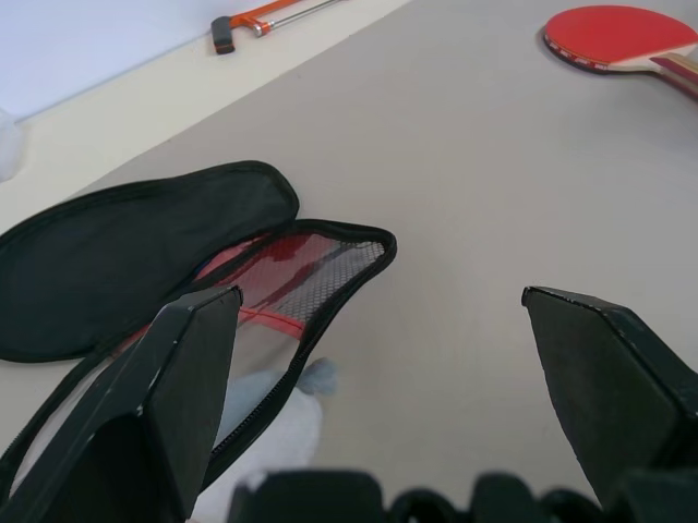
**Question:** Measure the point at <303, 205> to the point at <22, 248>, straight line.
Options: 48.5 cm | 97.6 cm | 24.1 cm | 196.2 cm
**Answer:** 24.1 cm

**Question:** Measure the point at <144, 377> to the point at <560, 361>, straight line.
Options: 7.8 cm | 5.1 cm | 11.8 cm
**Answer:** 7.8 cm

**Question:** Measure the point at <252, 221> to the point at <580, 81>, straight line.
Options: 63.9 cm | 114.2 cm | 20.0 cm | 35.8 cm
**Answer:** 35.8 cm

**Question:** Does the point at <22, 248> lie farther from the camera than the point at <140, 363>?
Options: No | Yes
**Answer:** Yes

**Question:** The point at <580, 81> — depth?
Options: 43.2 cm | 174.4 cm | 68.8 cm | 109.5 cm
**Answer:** 43.2 cm

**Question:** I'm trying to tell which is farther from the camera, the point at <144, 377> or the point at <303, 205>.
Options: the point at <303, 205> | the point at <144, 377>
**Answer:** the point at <303, 205>

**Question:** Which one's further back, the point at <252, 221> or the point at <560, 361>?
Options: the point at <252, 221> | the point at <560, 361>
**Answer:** the point at <252, 221>

